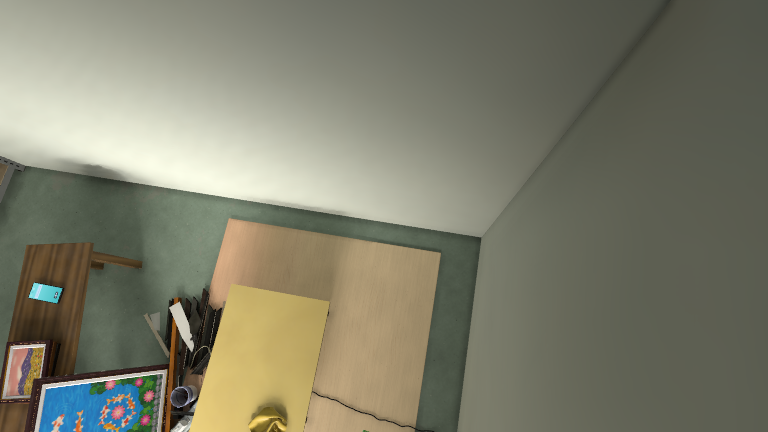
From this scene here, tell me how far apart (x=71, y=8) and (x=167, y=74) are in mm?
231

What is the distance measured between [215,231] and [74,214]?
888mm

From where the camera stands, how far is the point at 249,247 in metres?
2.280

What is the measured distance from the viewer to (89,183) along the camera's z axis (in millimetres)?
2465

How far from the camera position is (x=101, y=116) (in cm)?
142.8

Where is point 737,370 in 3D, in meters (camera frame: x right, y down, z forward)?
(0.306, 0.134, 0.352)

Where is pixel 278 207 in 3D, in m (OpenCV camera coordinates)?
(-0.605, -0.049, 2.335)

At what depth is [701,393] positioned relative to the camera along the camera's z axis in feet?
1.281

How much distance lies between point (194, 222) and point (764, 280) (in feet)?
8.066

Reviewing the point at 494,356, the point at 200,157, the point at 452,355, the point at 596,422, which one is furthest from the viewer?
the point at 452,355

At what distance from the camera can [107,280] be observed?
2.306m

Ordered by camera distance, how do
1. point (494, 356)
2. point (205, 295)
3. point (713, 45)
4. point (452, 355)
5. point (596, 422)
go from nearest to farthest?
point (713, 45), point (596, 422), point (494, 356), point (452, 355), point (205, 295)

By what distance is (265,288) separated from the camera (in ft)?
7.271

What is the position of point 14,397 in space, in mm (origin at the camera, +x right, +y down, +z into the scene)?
(-1558, 765, 1716)

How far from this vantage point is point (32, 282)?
1880 millimetres

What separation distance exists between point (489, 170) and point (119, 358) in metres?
2.180

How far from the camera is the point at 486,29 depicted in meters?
0.683

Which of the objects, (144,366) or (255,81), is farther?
(144,366)

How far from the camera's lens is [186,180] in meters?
2.143

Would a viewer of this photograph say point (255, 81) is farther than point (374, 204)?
No

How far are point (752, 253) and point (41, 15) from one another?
1274mm

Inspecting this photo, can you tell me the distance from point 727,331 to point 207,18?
0.917m

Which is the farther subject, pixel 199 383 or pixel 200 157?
pixel 199 383
